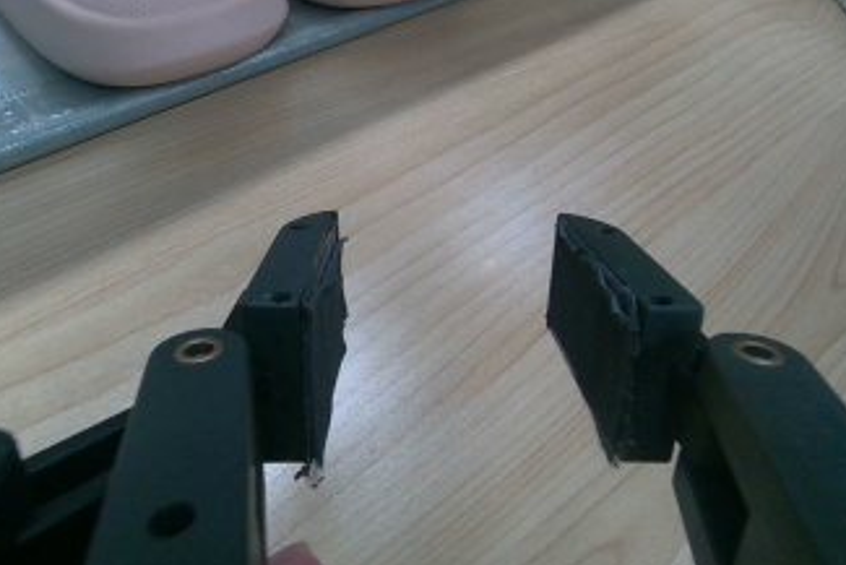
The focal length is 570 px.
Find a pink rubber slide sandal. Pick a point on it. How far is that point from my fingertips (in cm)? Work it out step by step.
Where the fingertips would meet: at (436, 243), depth ≈ 10.8 cm
Pink rubber slide sandal: at (136, 19), depth ≈ 17.5 cm
Forward = object depth - fingertip depth = 17.5 - 10.8 = 6.7 cm
Right of the fingertips ≈ -9.0 cm
Down from the fingertips ≈ -7.3 cm
Distance = sqrt(forward^2 + right^2 + down^2) = sqrt(6.7^2 + (-9.0)^2 + (-7.3)^2) = 13.4 cm
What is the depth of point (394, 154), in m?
0.211
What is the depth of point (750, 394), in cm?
6.5
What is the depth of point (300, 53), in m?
0.226
